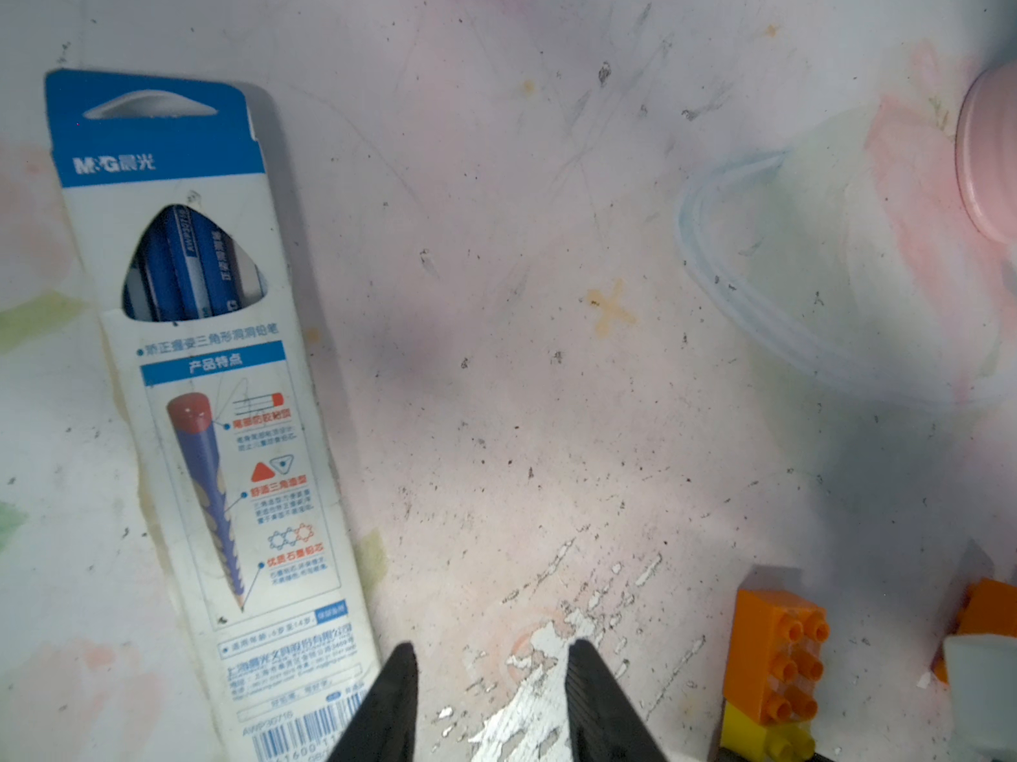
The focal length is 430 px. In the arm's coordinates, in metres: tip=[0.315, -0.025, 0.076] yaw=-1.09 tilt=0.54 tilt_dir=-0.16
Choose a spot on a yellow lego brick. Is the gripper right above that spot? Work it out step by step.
Yellow lego brick: pixel (785, 736)
Spot straight below the gripper: (430, 540)
Gap right in the picture ≈ 0.151 m
Gap up in the picture ≈ -0.091 m
Picture right, in the arm's axes = (cos(yaw), sin(yaw)) = (cos(-1.09), sin(-1.09)) = (0.462, -0.887)
Picture up, in the arm's axes = (-sin(yaw), cos(yaw)) = (0.887, 0.462)
Move = gap right × picture right + gap up × picture up = 0.151 × (0.462, -0.887) + (-0.091) × (0.887, 0.462) = (-0.011, -0.176) m
Target = tip + move = (0.315, -0.025) + (-0.011, -0.176) = (0.304, -0.201) m
Distance to move = √((-0.011)² + (-0.176)²) = 0.176 m
Lined up (within 0.02 m)? 0.176 ≥ 0.02, so no
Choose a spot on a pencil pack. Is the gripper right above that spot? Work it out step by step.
Pencil pack: pixel (159, 162)
Spot straight below the gripper: (430, 540)
Gap right in the picture ≈ -0.075 m
Gap up in the picture ≈ 0.110 m
Picture right, in the arm's axes = (cos(yaw), sin(yaw)) = (cos(-1.09), sin(-1.09)) = (0.462, -0.887)
Picture up, in the arm's axes = (-sin(yaw), cos(yaw)) = (0.887, 0.462)
Move = gap right × picture right + gap up × picture up = -0.075 × (0.462, -0.887) + 0.110 × (0.887, 0.462) = (0.063, 0.117) m
Target = tip + move = (0.315, -0.025) + (0.063, 0.117) = (0.378, 0.092) m
Distance to move = √(0.063² + 0.117²) = 0.133 m
Lined up (within 0.02 m)? 0.133 ≥ 0.02, so no
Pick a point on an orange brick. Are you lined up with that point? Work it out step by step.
Orange brick: pixel (781, 628)
Spot straight below the gripper: (430, 540)
Gap right in the picture ≈ 0.145 m
Gap up in the picture ≈ -0.044 m
Picture right, in the arm's axes = (cos(yaw), sin(yaw)) = (cos(-1.09), sin(-1.09)) = (0.462, -0.887)
Picture up, in the arm's axes = (-sin(yaw), cos(yaw)) = (0.887, 0.462)
Move = gap right × picture right + gap up × picture up = 0.145 × (0.462, -0.887) + (-0.044) × (0.887, 0.462) = (0.028, -0.149) m
Target = tip + move = (0.315, -0.025) + (0.028, -0.149) = (0.343, -0.174) m
Distance to move = √(0.028² + (-0.149)²) = 0.152 m
Lined up (within 0.02 m)? 0.152 ≥ 0.02, so no
